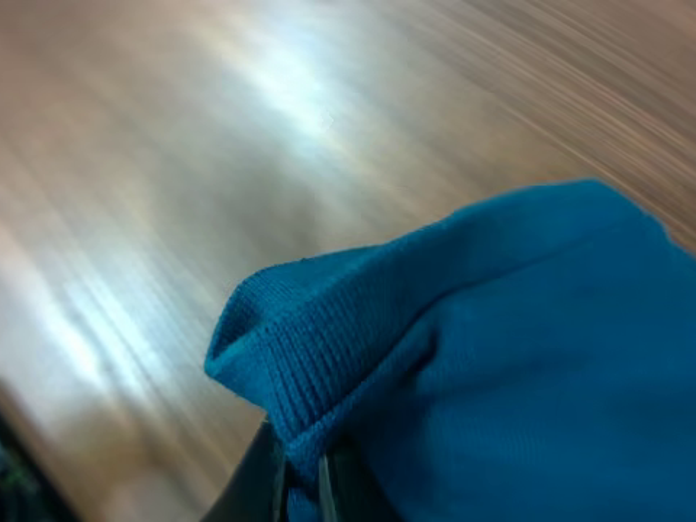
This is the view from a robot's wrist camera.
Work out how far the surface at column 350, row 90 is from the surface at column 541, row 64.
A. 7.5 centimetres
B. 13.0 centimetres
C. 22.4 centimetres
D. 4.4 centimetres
B. 13.0 centimetres
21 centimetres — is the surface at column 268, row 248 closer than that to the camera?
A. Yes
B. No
B. No
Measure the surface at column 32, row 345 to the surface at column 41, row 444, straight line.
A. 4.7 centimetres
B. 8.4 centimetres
B. 8.4 centimetres
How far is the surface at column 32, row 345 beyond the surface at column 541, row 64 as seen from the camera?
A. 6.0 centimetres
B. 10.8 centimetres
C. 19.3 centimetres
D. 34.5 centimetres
A. 6.0 centimetres
